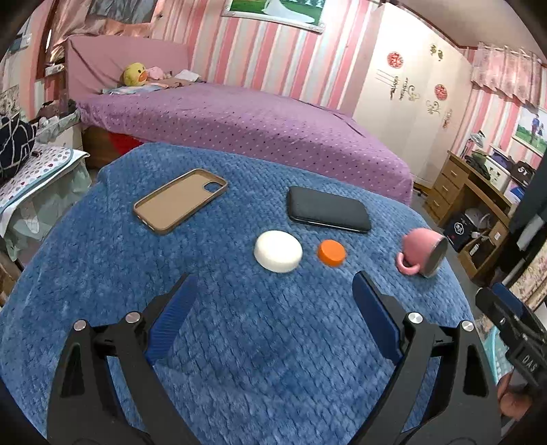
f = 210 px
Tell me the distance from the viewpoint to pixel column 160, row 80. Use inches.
Estimated at 58.3 inches.
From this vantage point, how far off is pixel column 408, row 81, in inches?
Estimated at 64.8 inches.
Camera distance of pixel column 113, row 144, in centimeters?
91.2 centimeters.
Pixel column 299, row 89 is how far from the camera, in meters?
It's roughly 2.386 meters from the lens.
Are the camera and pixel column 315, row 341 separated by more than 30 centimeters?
No.
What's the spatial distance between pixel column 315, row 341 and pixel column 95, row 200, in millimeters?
That's roughly 354 millimeters.
